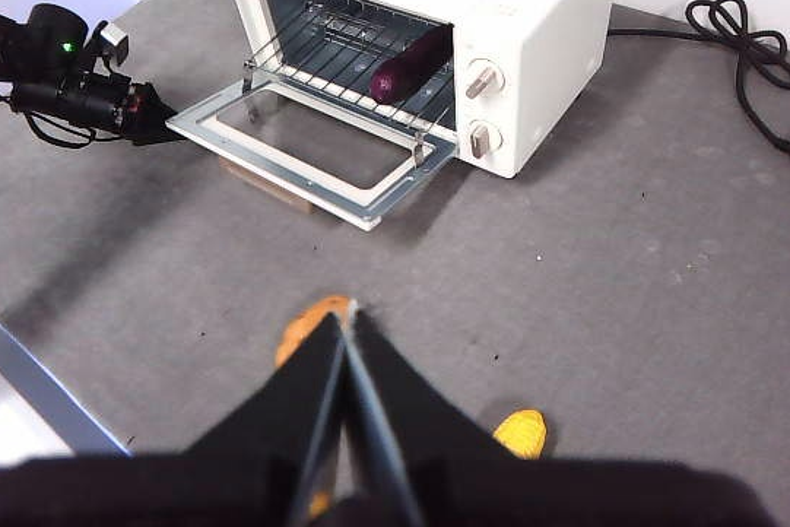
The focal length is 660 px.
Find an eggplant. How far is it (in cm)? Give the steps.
Location: (409, 70)
Edge pixels: (403, 51), (426, 81)
Span in the image = √((426 - 403)² + (81 - 51)²) = 38 px
Real span ≈ 3.8 cm
Depth = focal length × real span / span in the image = 660 × 3.8 / 38 = 66.0 cm
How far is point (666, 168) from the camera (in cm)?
68.5
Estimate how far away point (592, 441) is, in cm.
52.3
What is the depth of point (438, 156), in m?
0.684
